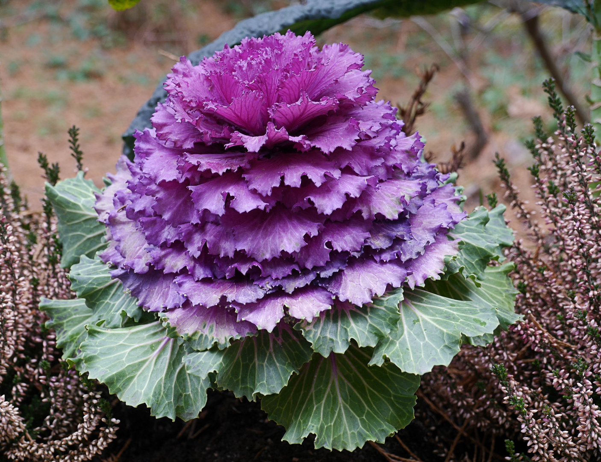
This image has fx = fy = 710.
<question>Ignore everything else; how wide is the rosette of leaves @ 276,249? [millimetres]</question>
<answer>274mm</answer>
<question>Determine the distance from the rosette of leaves @ 276,249 to the purple veined leaf @ 271,231. [millimetres]</question>
<answer>13mm</answer>
